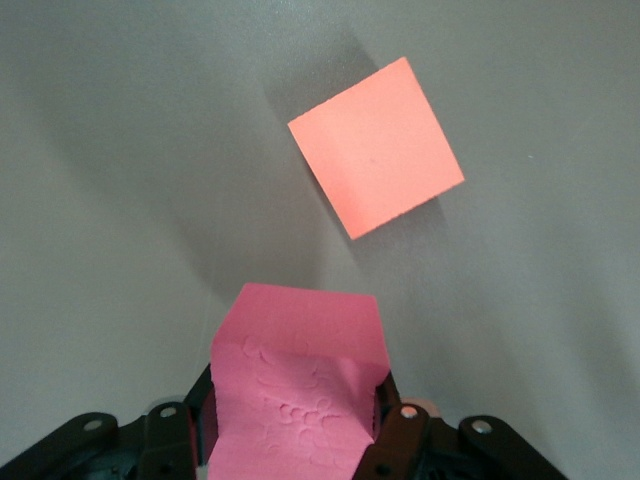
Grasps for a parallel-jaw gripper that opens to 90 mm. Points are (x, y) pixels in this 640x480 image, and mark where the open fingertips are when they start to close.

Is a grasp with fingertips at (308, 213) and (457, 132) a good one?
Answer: Yes

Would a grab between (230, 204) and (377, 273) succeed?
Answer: No

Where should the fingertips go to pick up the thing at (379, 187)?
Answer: [[301, 189], [441, 112]]

